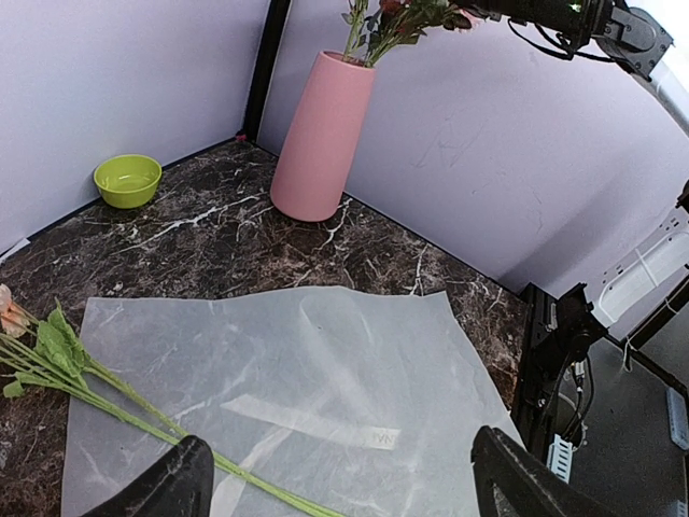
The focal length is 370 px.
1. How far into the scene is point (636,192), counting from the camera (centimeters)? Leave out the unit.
51.4
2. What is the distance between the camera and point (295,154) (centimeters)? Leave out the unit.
55.0
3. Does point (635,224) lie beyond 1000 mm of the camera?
no
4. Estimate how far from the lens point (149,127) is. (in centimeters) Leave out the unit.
56.6
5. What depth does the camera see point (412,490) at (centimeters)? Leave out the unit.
34.3
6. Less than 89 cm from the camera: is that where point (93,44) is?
yes
